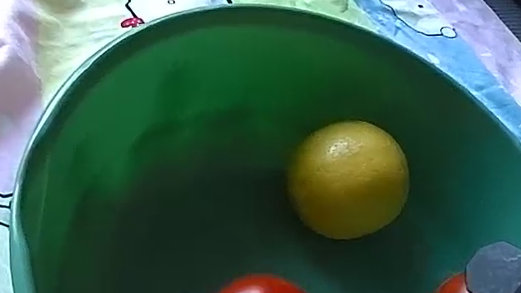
To approach the yellow lemon at pixel (347, 180), should a gripper at the image's centre head left or right in the picture?
Options: right | left
right
Suppose the lens faces north horizontally: is the yellow lemon at pixel (347, 180) more to the east or west of the image centre?
Options: west | east
east
